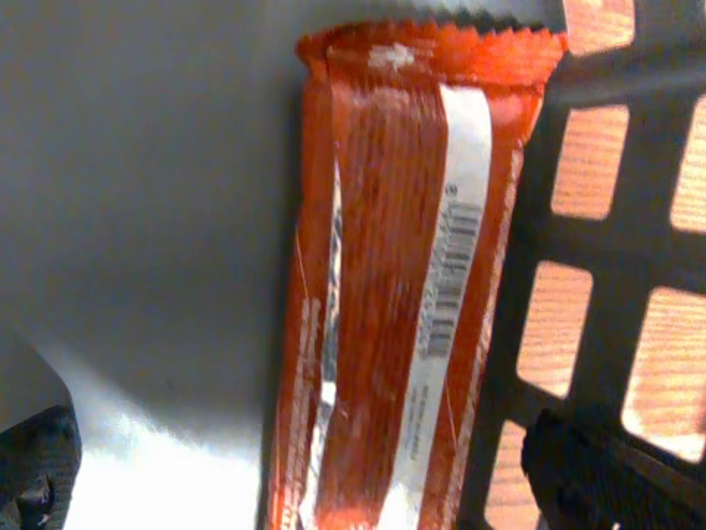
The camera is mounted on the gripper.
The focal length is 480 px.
Estimate how far the orange bar seen at (375, 280) sits to the left or right of the gripper tips. Answer in mm. No need to be exact. 18 to the right
Is it an upward or downward move in the gripper's image to point at the orange bar seen at (375, 280)? up
Moving forward 30 millimetres along where it's aimed, does the hand stay short of the orange bar seen at (375, 280)? no
